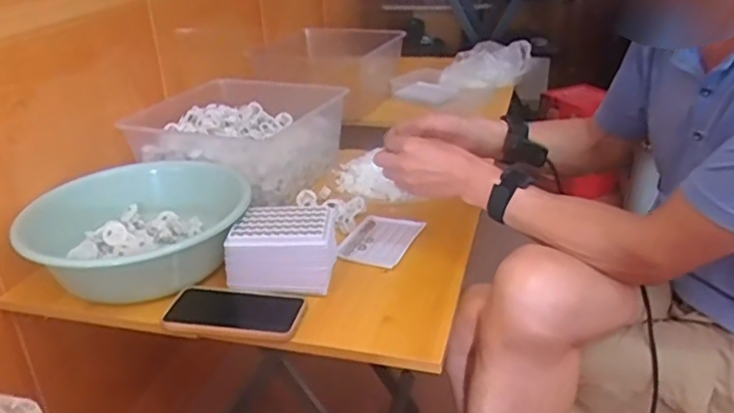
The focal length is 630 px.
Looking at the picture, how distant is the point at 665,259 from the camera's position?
0.66 metres

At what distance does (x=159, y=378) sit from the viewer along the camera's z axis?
3.504 feet

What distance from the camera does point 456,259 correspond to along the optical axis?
804 millimetres

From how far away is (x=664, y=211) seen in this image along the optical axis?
25.35 inches

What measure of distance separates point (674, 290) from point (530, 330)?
22.6 centimetres

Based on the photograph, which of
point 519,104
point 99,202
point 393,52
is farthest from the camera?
point 519,104

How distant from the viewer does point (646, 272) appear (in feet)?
2.25

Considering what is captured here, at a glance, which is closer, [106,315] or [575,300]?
[575,300]

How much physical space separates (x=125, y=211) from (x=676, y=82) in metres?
0.75

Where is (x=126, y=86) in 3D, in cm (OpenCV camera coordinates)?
(-38.1, -19.1, 100.3)

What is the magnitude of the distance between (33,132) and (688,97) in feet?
2.68

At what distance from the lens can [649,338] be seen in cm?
74.7

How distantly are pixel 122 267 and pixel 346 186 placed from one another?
391 millimetres

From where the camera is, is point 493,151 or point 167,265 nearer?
point 167,265

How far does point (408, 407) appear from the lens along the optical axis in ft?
4.05

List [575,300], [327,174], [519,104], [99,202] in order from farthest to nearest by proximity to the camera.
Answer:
[519,104] > [327,174] > [99,202] > [575,300]

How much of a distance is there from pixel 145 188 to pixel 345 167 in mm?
339

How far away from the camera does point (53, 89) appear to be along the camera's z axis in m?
0.88

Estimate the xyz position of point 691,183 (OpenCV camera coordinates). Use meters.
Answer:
(0.320, -0.023, 0.621)

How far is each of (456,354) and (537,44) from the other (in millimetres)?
1495

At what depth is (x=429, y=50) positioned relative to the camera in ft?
7.77

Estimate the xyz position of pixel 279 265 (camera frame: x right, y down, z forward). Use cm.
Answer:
(-10.8, 7.2, 77.6)

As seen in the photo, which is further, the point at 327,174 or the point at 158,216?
the point at 327,174
